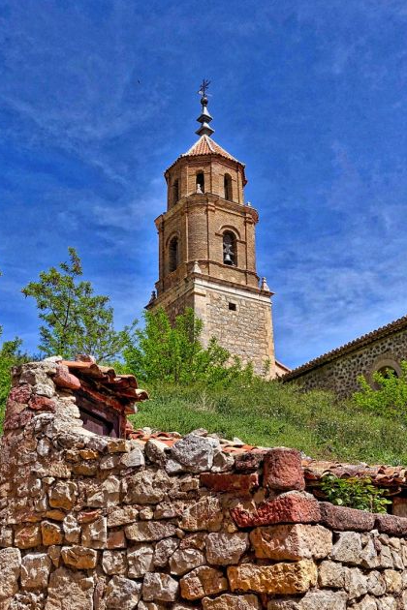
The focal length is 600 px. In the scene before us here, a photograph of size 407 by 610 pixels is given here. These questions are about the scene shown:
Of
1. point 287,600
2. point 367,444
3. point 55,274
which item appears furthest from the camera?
point 55,274

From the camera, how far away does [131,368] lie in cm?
2094

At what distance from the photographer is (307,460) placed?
7.12 metres

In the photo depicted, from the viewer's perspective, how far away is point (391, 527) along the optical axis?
4.32 m

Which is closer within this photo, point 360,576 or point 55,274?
point 360,576

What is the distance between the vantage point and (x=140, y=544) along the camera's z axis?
4.08 m

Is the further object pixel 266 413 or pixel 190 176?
pixel 190 176

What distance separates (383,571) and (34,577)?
2.49 meters

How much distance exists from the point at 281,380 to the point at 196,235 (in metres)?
7.56

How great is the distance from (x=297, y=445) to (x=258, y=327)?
15.8 m

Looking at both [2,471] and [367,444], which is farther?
[367,444]

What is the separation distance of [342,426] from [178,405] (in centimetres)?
384

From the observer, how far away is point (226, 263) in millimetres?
27533

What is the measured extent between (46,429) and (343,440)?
369 inches

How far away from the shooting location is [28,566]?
4.43 meters

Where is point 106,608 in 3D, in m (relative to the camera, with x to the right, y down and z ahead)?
(-0.65, 2.04, 4.04)

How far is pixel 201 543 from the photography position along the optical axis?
12.7 ft

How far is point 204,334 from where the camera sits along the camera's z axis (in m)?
25.1

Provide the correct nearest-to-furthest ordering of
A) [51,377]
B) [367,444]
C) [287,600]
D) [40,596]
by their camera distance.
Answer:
[287,600] < [40,596] < [51,377] < [367,444]

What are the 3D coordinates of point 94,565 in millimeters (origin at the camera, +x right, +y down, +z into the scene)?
(-756, 1812, 4177)

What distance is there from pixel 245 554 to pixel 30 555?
1.74 meters

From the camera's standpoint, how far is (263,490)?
3.80m

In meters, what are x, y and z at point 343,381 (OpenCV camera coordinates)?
(5.07, 2.76, 21.71)
